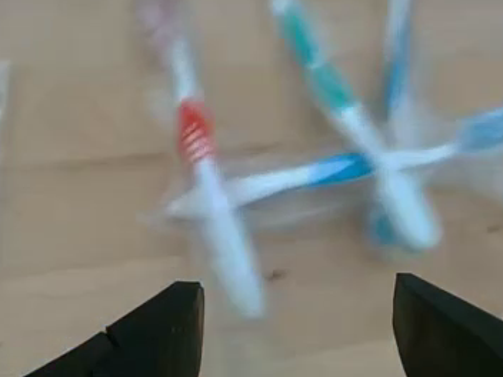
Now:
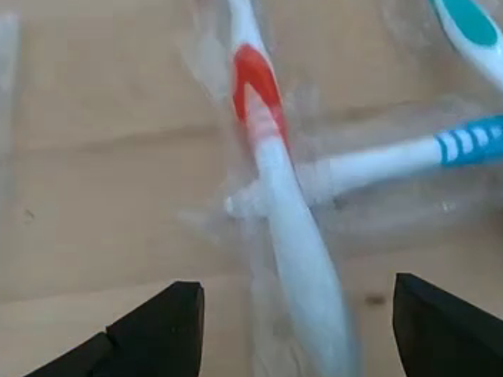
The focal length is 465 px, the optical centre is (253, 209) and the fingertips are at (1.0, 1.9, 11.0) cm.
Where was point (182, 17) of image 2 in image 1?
[138, 75]
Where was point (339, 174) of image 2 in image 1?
[247, 189]
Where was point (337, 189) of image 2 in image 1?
[246, 199]
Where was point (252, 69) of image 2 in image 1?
[194, 114]
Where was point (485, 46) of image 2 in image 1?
[340, 107]
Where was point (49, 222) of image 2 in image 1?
[35, 219]
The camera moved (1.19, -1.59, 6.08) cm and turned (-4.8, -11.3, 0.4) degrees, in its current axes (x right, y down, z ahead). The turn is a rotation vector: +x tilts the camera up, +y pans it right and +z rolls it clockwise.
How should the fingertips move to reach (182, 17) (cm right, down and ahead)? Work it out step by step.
Match in image 1: (138, 75)
Lens distortion: small
Without the rotation = (138, 75) rotated by (4.8, 11.3, -0.4) degrees = (229, 37)
Parallax in x = 229 - 182 = 47 px
Pixels from centre = 229 - 253 = -24 px
Depth = (focal length * move right - pixels from centre * move ahead) / parallax = (465 * 1.19 - (-24) * 6.08) / 47 = (553.35 - (-145.92)) / 47 = 699.27 / 47 = 14.9 cm
Right of the camera = (x - centre x) * depth / focal length = (182 - 253) * 14.9 / 465 = -2.3 cm
Down from the camera = (y - centre y) * depth / focal length = (17 - 209) * 14.9 / 465 = -6.2 cm
Offset = (right, down, depth) - fingertips = (-2.3, -6.2, 14.9) - (1.0, 1.9, 11.0) = (-3.3, -8.1, 3.9) cm
Is that point where the fingertips would close? no
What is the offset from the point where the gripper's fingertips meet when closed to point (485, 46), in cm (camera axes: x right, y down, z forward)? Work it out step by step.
Match in image 1: (340, 107)
Lens distortion: too large to triangulate
Depth by eye ~ 13.4 cm
Right of the camera = (x - centre x) * depth / focal length = (485 - 253) * 13.4 / 465 = 6.7 cm
Down from the camera = (y - centre y) * depth / focal length = (46 - 209) * 13.4 / 465 = -4.7 cm
Offset = (right, down, depth) - fingertips = (6.7, -4.7, 13.4) - (1.0, 1.9, 11.0) = (5.7, -6.6, 2.4) cm
Is that point where the fingertips would close? no
